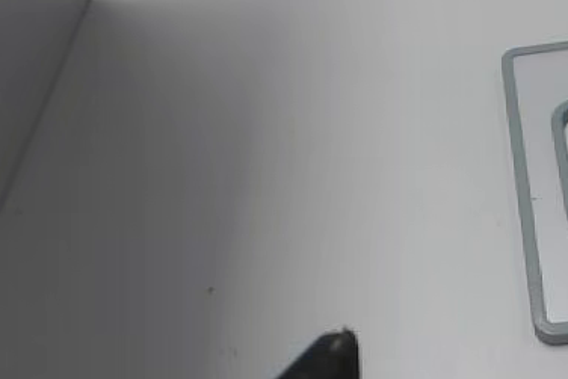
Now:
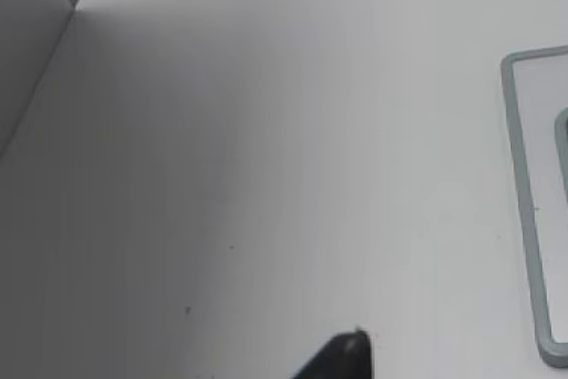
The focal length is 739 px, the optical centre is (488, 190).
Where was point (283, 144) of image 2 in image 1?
[296, 133]
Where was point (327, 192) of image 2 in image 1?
[338, 180]
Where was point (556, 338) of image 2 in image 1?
[550, 319]
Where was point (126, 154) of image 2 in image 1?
[148, 142]
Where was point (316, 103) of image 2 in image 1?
[327, 94]
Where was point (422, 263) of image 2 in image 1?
[428, 248]
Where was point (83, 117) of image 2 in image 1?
[106, 104]
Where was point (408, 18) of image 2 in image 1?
[413, 11]
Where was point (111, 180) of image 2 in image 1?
[135, 166]
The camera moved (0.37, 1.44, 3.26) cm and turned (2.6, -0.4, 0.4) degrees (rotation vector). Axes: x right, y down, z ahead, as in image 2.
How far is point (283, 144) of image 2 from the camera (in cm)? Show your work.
Same point in image 1: (296, 133)
Lens distortion: small
Without the rotation = (296, 133) rotated by (-2.6, 0.4, -0.4) degrees = (302, 168)
Shift in y = 168 - 144 = 24 px
Pixels from centre = 168 - 190 = -22 px
Depth = (focal length * move down - pixels from centre * move ahead) / shift = (739 * 1.44 - (-22) * 3.26) / 24 = (1064.16 - (-71.72)) / 24 = 1135.88 / 24 = 47.3 cm
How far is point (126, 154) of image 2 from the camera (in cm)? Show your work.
Same point in image 1: (148, 142)
Lens distortion: small
Without the rotation = (148, 142) rotated by (-2.6, 0.4, -0.4) degrees = (155, 178)
Shift in x = 155 - 126 = 29 px
Pixels from centre = 155 - 488 = -333 px
Depth = (focal length * move right - pixels from centre * move ahead) / shift = (739 * 0.37 - (-333) * 3.26) / 29 = (273.43 - (-1085.58)) / 29 = 1359.01 / 29 = 46.9 cm
